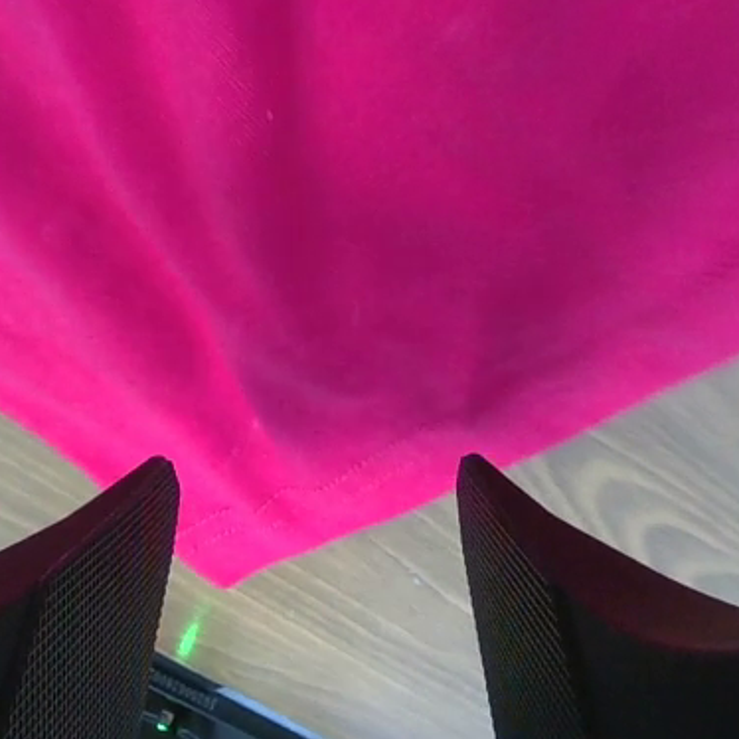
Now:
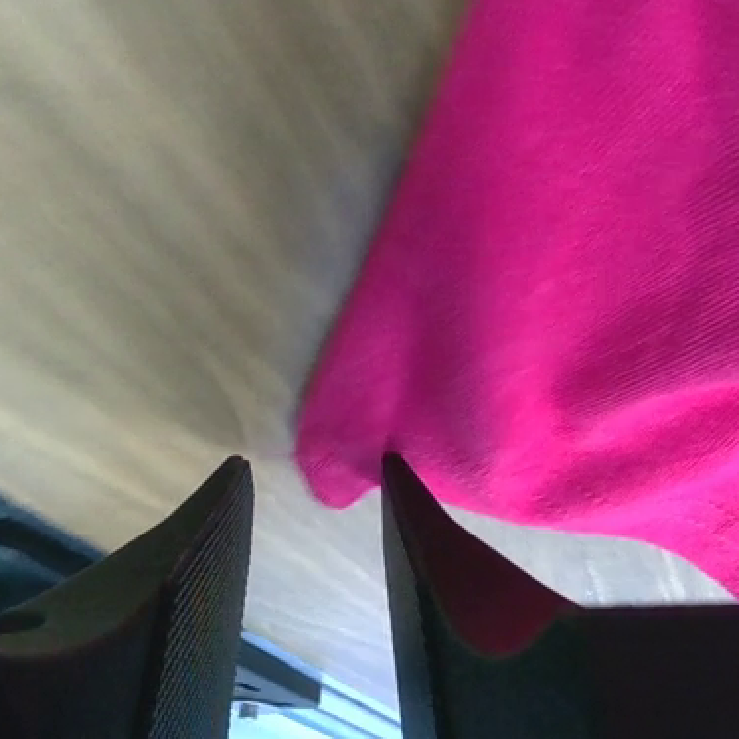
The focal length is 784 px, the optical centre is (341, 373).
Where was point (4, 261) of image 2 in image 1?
out of view
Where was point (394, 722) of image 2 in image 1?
out of view
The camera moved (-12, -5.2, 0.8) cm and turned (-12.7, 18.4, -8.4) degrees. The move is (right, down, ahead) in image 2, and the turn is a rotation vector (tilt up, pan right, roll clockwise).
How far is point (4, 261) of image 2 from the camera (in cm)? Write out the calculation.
Same point in image 1: out of view, so can't triangulate
Depth ≈ 11.3 cm
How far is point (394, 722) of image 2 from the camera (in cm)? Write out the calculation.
Same point in image 1: out of view, so can't triangulate
Depth ≈ 41.9 cm
